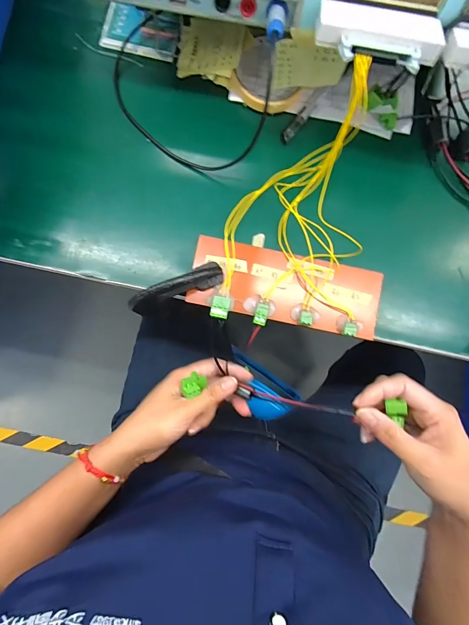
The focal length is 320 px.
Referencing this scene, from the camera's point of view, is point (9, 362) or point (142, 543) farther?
point (9, 362)

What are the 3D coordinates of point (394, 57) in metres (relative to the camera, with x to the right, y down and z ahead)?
(0.123, -0.196, 0.245)

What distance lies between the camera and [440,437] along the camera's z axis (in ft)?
0.90

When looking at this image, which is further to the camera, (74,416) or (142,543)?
(74,416)

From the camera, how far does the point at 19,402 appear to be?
1009mm

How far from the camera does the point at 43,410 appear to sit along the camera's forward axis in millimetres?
1018

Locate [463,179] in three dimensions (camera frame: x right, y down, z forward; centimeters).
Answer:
(26.0, -15.1, 36.3)

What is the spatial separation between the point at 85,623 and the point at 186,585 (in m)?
0.06

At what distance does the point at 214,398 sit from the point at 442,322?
35.2 cm

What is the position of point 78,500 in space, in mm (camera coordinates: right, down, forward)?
(-155, 187, 316)

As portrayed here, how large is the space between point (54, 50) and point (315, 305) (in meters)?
0.41

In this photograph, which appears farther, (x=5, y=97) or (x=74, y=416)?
(x=74, y=416)

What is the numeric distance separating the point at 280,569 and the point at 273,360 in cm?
86.3

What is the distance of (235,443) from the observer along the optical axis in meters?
0.42

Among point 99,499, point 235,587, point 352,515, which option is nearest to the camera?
point 235,587

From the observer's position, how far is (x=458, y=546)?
286 mm

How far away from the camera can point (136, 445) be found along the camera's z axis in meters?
0.31

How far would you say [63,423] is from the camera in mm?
1023

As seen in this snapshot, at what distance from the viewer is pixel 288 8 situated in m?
0.27

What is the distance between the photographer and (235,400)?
1.233 feet

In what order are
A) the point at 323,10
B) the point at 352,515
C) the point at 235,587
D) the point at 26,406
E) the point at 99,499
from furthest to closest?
the point at 26,406, the point at 352,515, the point at 99,499, the point at 323,10, the point at 235,587

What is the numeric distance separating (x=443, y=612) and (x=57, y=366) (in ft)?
3.53

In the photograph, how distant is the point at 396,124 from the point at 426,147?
44mm
